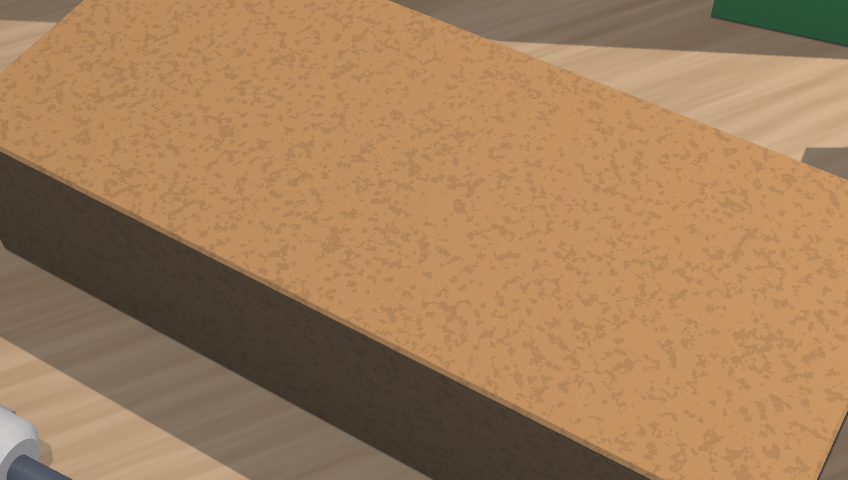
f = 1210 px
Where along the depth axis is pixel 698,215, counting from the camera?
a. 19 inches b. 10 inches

b.

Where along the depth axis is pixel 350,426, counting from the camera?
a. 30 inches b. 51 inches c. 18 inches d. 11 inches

d.

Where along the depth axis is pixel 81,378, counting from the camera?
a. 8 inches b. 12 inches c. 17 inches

b.

